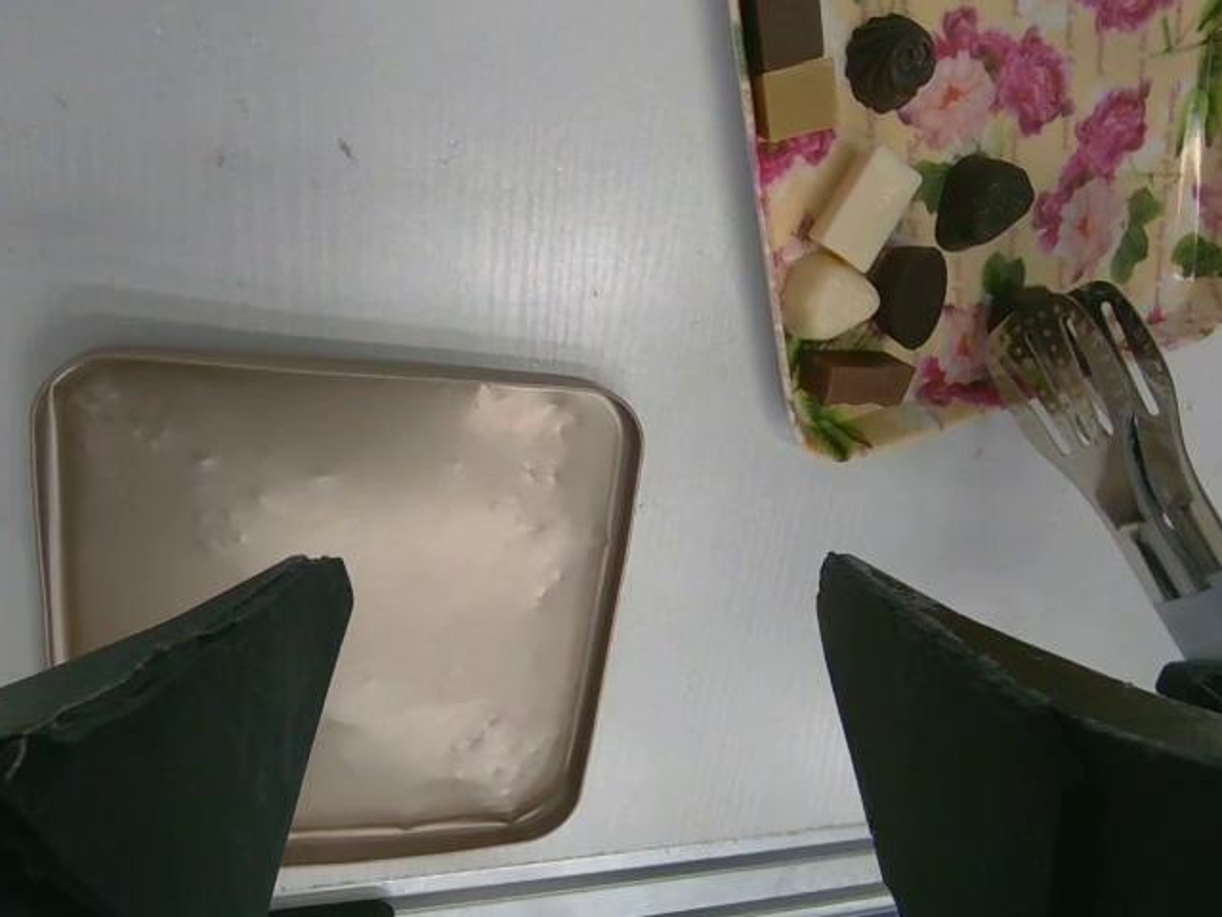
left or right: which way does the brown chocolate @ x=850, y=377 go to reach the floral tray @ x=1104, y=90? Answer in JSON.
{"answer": "right"}
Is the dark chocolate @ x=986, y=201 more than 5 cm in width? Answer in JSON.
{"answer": false}
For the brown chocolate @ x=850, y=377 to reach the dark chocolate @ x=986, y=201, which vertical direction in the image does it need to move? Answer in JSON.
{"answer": "up"}
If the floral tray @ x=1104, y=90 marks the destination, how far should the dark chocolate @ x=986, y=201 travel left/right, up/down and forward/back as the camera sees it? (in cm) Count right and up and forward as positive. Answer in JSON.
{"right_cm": 5.2, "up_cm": 4.7, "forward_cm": 1.6}
